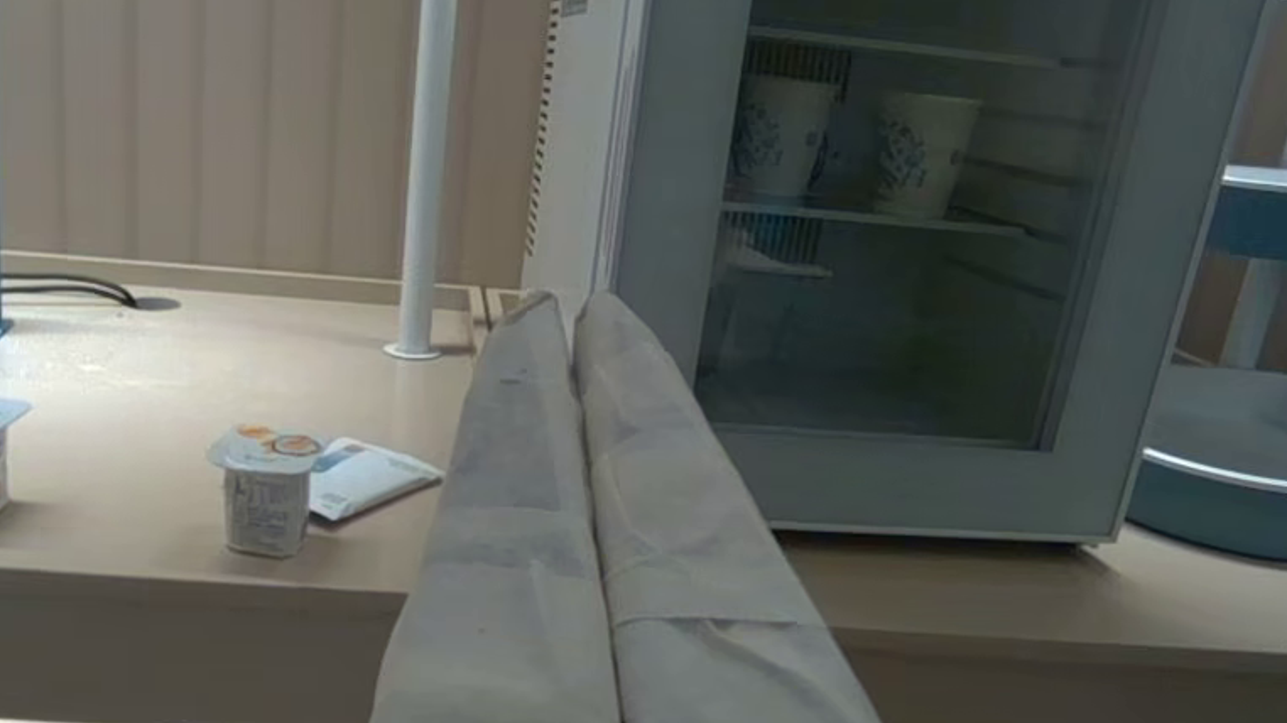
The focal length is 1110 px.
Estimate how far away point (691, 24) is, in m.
0.63
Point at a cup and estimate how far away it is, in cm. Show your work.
Position in the image: (926, 122)
Edge pixels: (915, 218), (931, 94)
Size in the image = √((931 - 915)² + (218 - 94)²) = 125 px
True size ≈ 9.0 cm
Depth = focal length · true size / size in the image = 1110 · 9.0 / 125 = 79.9 cm
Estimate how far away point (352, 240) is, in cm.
126.7
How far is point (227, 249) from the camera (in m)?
1.26
